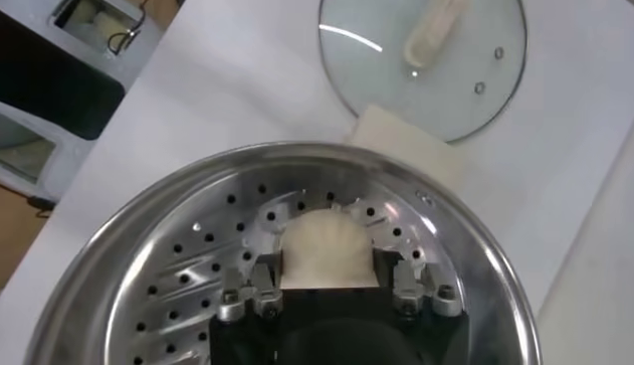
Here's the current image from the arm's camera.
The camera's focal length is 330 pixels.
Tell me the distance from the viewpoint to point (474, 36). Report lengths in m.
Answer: 0.422
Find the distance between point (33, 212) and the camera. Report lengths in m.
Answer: 1.050
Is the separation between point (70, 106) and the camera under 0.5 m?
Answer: no
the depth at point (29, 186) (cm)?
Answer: 87.3
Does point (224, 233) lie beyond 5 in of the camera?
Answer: yes
